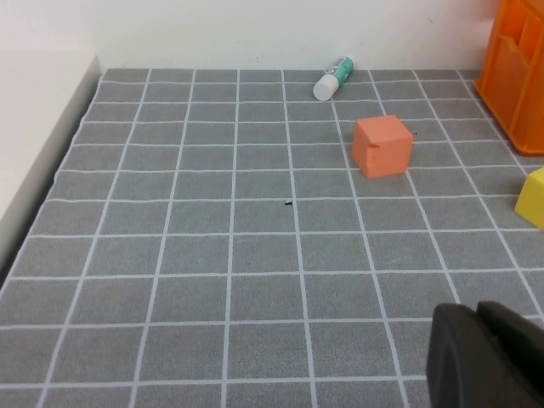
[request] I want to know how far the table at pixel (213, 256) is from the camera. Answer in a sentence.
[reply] The camera sees the table at pixel (213, 256) at a depth of 36 cm.
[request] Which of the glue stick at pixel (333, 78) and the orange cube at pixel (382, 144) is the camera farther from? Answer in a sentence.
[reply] In this photo, of the glue stick at pixel (333, 78) and the orange cube at pixel (382, 144), the more distant one is the glue stick.
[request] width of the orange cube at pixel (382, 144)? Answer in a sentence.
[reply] The orange cube at pixel (382, 144) measures 5 cm across.
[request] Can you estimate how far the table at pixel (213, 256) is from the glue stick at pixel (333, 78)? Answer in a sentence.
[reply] The distance separating the glue stick at pixel (333, 78) and the table at pixel (213, 256) is roughly 26 cm.
